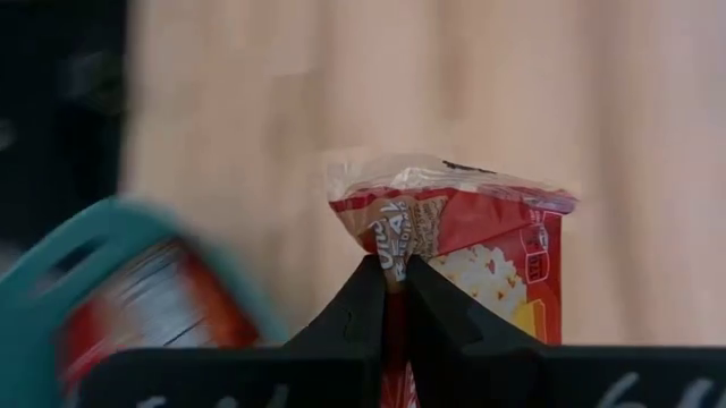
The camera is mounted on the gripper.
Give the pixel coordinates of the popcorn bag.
(477, 243)

